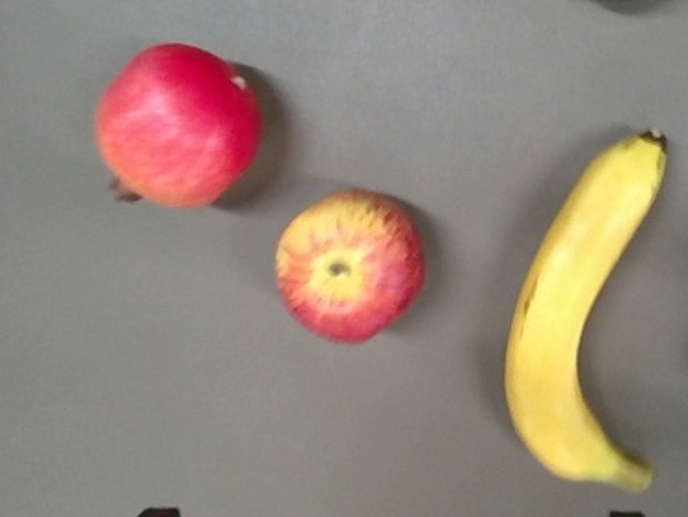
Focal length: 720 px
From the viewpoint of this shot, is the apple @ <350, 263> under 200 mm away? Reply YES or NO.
NO

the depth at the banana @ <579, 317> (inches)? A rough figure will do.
14

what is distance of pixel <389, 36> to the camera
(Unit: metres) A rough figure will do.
0.38

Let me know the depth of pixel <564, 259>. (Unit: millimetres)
340

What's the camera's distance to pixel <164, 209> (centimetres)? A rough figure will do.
43

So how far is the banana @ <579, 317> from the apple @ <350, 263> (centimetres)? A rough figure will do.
12

